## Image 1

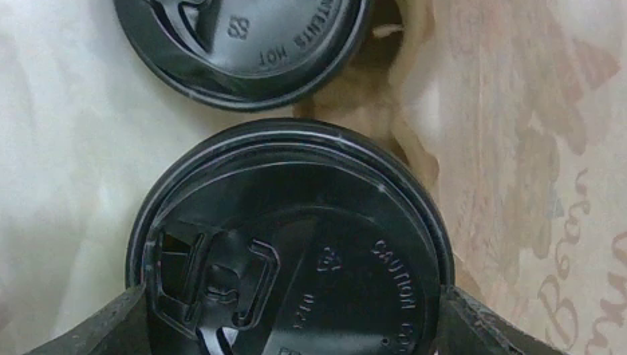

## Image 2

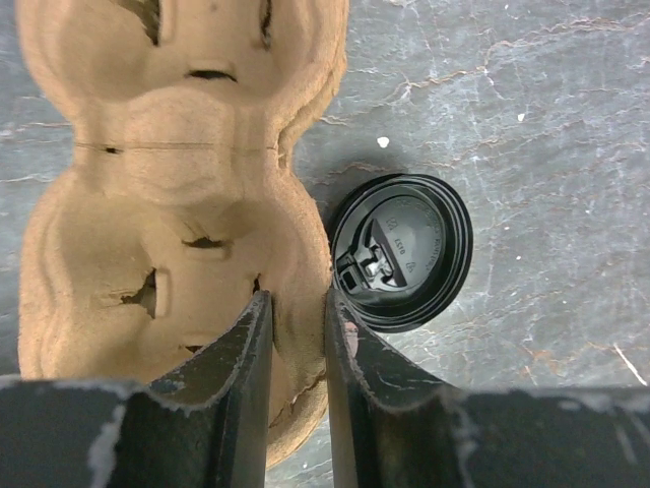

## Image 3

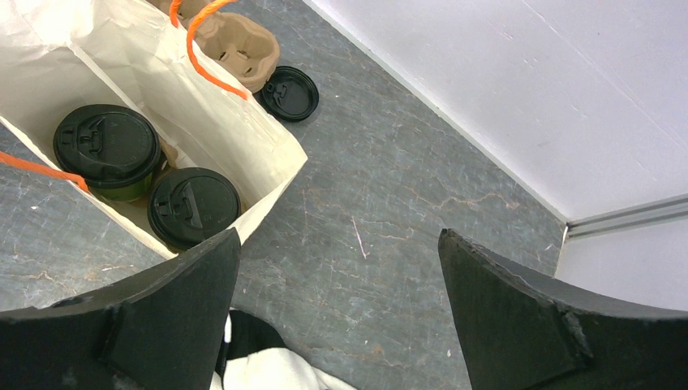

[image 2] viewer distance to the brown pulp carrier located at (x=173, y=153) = 13.6 centimeters
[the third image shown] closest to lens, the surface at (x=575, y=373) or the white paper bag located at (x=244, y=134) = the surface at (x=575, y=373)
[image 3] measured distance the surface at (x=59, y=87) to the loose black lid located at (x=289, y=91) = 31.8 centimeters
